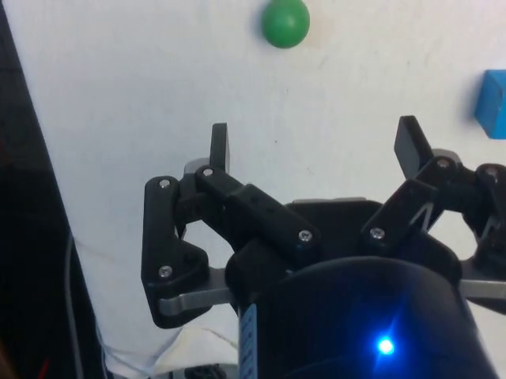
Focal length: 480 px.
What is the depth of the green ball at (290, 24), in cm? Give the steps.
Actual size ≈ 4.4 cm
Opposite edges: (260, 24), (310, 24)
Size in the image = 310 − 260 = 50 px
Distance from the camera = focal length × actual size / size in the image = 480 × 4.4 / 50 = 42.2 cm
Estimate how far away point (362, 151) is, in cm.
53.5
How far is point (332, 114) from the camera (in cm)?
50.8
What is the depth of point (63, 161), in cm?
56.3
